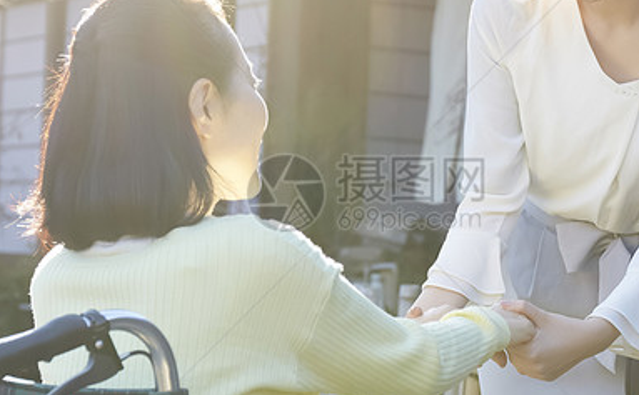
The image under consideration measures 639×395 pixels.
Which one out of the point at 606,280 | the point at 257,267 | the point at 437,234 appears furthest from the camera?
the point at 437,234

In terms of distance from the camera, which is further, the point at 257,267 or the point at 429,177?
the point at 429,177

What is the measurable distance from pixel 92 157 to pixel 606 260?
871 mm

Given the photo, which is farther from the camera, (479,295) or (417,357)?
(479,295)

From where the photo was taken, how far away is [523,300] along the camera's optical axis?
2.07m

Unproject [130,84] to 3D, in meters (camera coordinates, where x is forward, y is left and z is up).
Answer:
(1.73, 0.23, 0.14)

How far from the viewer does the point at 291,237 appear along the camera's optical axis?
1.72 m

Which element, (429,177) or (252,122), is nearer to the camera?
(252,122)

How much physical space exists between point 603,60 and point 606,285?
353mm

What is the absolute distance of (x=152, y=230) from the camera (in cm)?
174

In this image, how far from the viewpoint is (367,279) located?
20.8ft

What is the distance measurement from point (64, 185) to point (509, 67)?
81cm

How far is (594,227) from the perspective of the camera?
222 cm

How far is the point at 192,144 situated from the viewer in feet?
5.76

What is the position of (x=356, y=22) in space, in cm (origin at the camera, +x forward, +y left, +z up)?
(877, -23, 110)

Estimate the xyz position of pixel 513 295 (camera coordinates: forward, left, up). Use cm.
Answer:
(222, -31, -16)

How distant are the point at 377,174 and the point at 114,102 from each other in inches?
256

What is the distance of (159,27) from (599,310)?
729 mm

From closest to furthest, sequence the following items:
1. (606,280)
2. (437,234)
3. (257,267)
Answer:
(257,267) → (606,280) → (437,234)

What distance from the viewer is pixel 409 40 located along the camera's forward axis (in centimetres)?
904

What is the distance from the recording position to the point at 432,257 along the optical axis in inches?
290

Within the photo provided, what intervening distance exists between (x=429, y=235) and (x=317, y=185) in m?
0.66

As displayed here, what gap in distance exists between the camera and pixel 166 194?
172cm
